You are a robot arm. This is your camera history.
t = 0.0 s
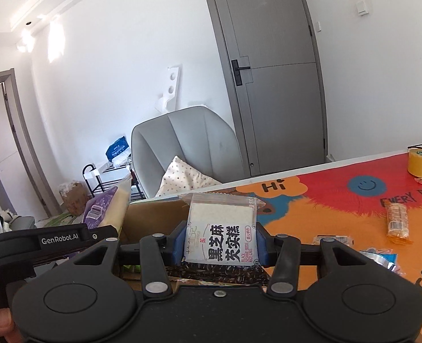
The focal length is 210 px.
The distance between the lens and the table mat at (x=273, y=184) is 1.6 feet.
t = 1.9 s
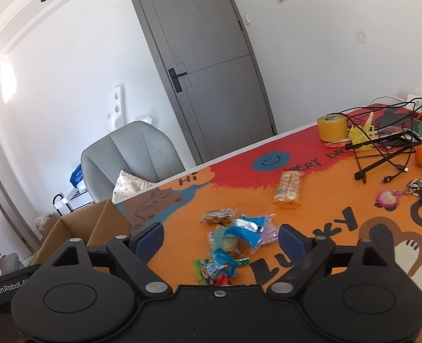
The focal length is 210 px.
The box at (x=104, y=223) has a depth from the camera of 1.1 feet.
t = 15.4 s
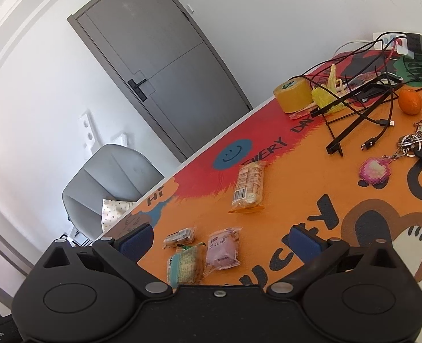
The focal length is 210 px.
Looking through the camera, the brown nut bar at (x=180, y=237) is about 1.0 feet away.
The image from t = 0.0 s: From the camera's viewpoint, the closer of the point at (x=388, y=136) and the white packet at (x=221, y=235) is the white packet at (x=221, y=235).
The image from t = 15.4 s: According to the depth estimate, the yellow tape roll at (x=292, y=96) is 1.3 feet from the camera.
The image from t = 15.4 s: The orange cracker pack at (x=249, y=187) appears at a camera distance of 0.9 feet.
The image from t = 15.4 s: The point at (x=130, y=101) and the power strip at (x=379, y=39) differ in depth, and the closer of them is the power strip at (x=379, y=39).
